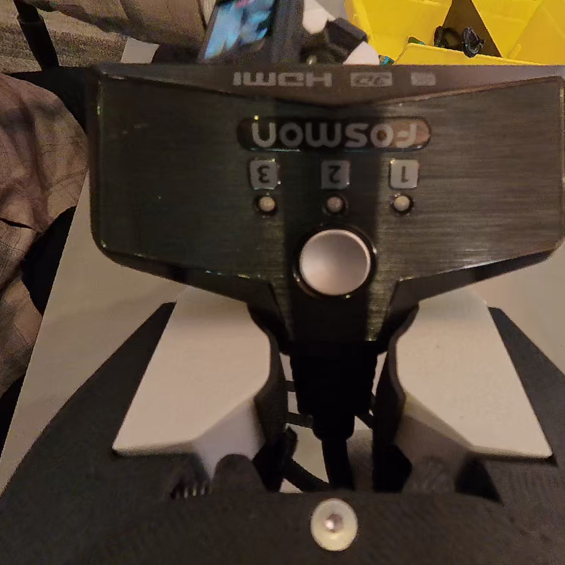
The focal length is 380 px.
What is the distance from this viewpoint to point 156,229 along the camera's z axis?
82 millimetres

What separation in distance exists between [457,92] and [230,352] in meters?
0.07

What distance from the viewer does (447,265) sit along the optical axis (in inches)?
2.95

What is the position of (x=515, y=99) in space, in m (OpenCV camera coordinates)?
(0.044, -0.035, 0.064)

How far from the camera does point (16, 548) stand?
58mm

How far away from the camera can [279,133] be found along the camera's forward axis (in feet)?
0.24

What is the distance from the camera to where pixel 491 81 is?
0.06m

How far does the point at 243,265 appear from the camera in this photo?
81 mm

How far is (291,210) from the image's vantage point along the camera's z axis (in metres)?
0.08

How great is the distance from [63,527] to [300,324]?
49 mm

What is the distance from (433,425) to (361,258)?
3.4 cm

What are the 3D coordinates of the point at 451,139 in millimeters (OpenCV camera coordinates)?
(33, -28, 68)

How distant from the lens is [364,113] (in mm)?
68

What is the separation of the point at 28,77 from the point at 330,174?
53.3cm

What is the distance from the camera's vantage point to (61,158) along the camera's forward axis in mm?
399

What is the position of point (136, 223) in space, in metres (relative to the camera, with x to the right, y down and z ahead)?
(-0.029, -0.012, 0.082)
